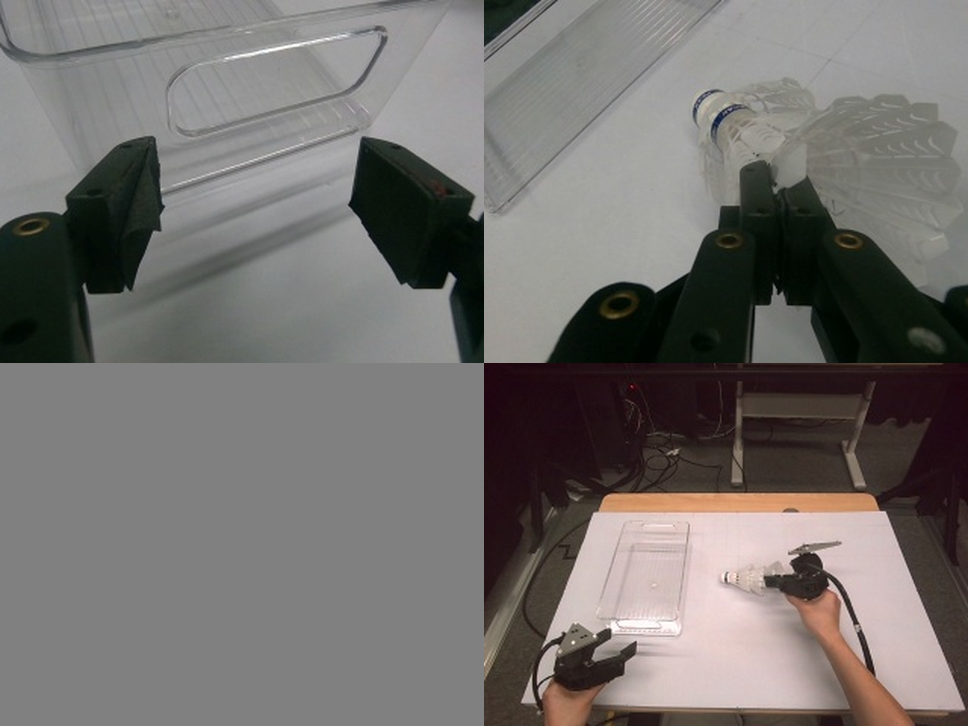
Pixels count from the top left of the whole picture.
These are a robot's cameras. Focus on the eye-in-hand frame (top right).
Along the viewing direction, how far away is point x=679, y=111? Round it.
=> around 9 inches
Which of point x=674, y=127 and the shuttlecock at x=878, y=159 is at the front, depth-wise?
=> the shuttlecock at x=878, y=159
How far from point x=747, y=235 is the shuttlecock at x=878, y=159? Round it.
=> around 3 inches
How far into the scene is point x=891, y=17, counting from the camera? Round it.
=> around 8 inches
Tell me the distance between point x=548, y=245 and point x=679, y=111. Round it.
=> around 5 inches
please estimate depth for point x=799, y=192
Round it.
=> around 4 inches
